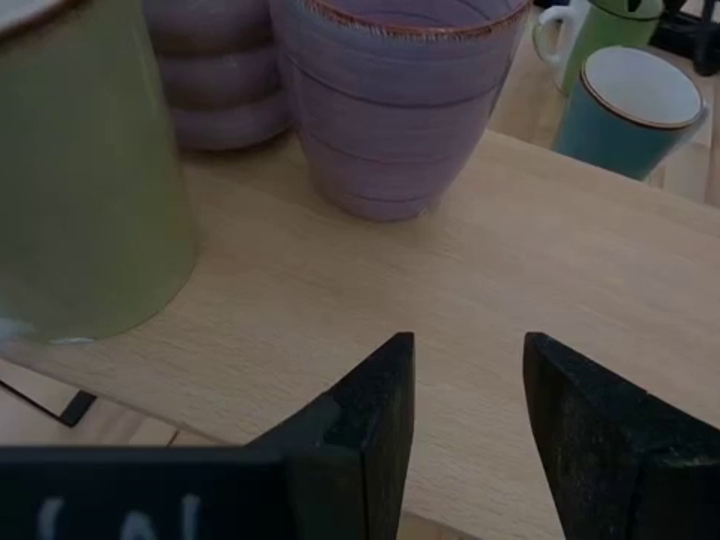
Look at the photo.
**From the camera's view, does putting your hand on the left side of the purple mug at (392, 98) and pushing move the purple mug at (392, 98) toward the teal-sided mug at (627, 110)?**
yes

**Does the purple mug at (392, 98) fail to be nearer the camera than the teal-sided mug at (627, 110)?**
no

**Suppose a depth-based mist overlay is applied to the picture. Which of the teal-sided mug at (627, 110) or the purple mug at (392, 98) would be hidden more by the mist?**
the teal-sided mug

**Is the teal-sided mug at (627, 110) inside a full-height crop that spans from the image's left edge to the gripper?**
no

